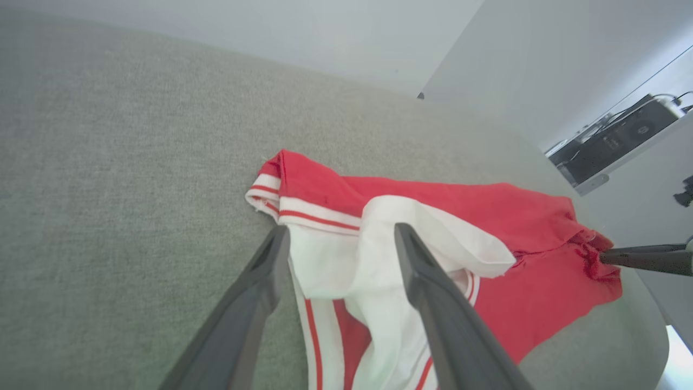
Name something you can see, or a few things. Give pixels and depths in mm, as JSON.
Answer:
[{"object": "garment", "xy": [461, 200], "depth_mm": 251}]

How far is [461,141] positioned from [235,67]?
0.948ft

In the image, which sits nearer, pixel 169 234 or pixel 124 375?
pixel 124 375

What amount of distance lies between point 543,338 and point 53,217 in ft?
1.13

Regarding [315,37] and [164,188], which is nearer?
[164,188]

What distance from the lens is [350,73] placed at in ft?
1.89

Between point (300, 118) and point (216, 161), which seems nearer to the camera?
point (216, 161)

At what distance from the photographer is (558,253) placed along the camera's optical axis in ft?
0.95

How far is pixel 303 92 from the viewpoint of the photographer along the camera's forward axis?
28.1cm

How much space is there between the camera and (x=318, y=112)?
0.873 feet

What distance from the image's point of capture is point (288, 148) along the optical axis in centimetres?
21.6

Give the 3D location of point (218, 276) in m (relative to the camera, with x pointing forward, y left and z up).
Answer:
(0.140, 0.068, -0.048)

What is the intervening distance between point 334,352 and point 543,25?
36.02 inches

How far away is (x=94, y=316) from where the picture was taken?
0.369 feet

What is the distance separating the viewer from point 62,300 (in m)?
0.11

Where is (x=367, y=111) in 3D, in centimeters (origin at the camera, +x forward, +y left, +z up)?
(30.8, -2.5, 8.8)

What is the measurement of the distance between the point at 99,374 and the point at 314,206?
0.13 m

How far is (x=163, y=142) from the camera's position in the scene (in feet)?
0.58
